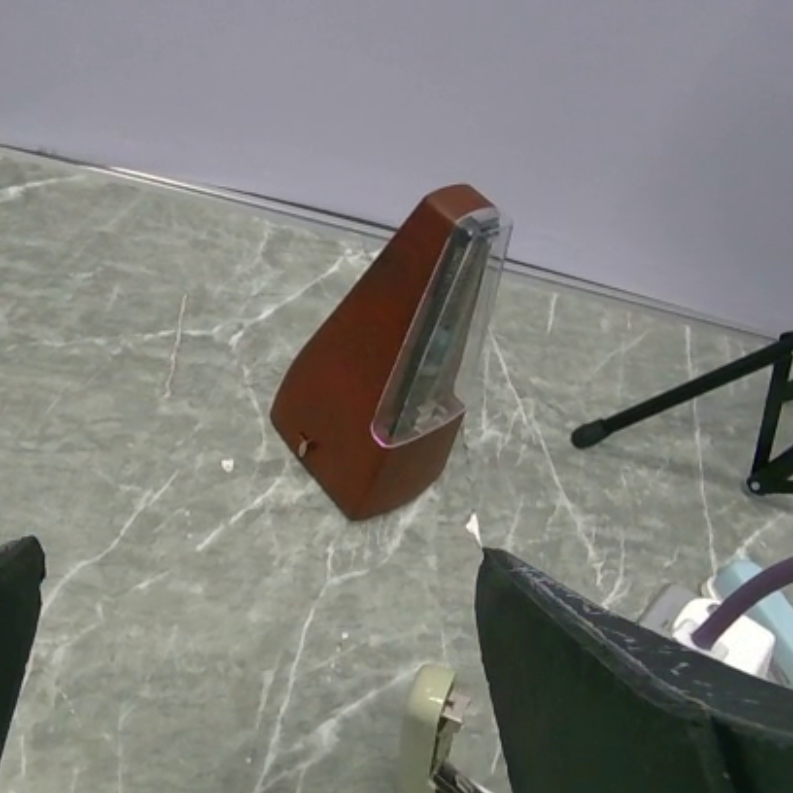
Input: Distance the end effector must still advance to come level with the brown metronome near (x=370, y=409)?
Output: 238 mm
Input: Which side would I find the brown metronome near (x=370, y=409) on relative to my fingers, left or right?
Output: right
